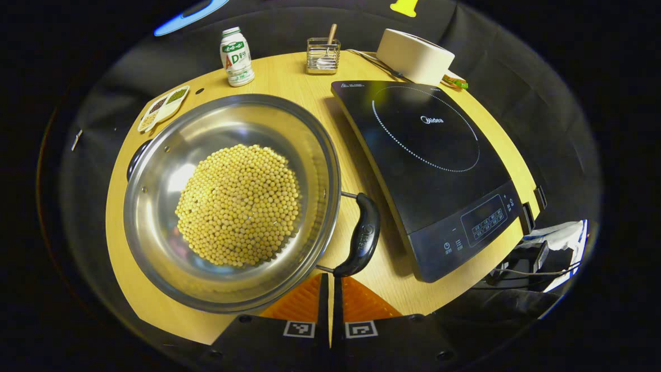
**Estimate the distance between the camera and the table at x=286, y=80. (Unit: cm)**
35.6 cm

**I need to know if the spot at x=260, y=203 is closer than 40 cm to the camera.**
yes

**Which is nearest the camera out of the spot at x=254, y=211 and the spot at x=309, y=99?**
the spot at x=254, y=211

**How far is the spot at x=449, y=128 from where the picture was taken (cm)?**
23.5 cm

**Camera-wise, the spot at x=302, y=81 or the spot at x=282, y=215, which is closer?**
the spot at x=282, y=215

**How much is the distance from the spot at x=260, y=203 to the table at x=286, y=80 (cm)?**
34.8 cm

